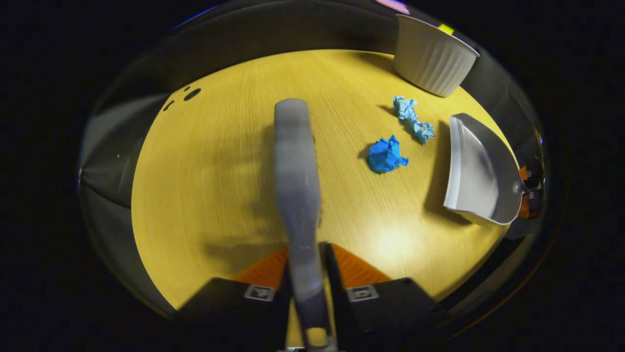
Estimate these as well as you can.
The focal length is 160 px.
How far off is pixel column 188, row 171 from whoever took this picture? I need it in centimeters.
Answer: about 16.8 centimeters
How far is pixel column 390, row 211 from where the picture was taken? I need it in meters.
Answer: about 0.149 meters
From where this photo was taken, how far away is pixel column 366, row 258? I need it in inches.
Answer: about 5.1 inches
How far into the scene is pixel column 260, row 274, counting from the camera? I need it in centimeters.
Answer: about 8.0 centimeters
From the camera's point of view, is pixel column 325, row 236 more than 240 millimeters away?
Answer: no
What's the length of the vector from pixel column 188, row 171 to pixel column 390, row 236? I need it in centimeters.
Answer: about 26.8 centimeters
